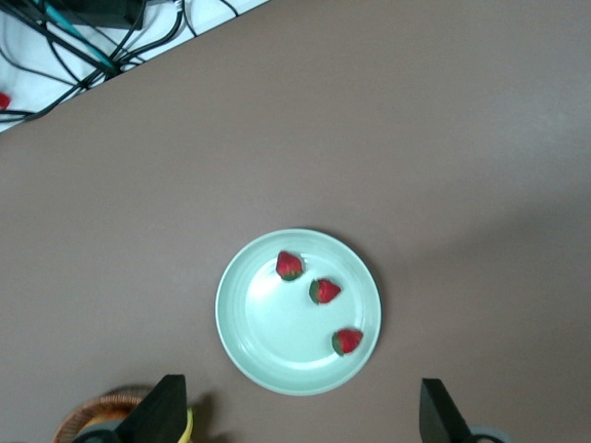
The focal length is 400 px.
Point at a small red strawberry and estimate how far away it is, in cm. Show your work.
Pixel: (345, 338)
Opposite edges: (333, 347), (361, 333)
Size in the image = √((361 − 333)² + (347 − 333)²) = 31 px
Actual size ≈ 3.8 cm
Distance from the camera = focal length × actual size ÷ size in the image = 400 × 3.8 ÷ 31 = 49.0 cm
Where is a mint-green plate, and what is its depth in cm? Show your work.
Pixel: (275, 332)
Opposite edges: (239, 253), (358, 372)
Size in the image = √((358 − 239)² + (372 − 253)²) = 168 px
Actual size ≈ 20.0 cm
Distance from the camera = focal length × actual size ÷ size in the image = 400 × 20.0 ÷ 168 = 47.6 cm
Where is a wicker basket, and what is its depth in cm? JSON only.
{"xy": [117, 400], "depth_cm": 49.2}
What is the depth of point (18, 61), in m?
0.508
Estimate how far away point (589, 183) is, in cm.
45.4
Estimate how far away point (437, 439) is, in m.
0.125
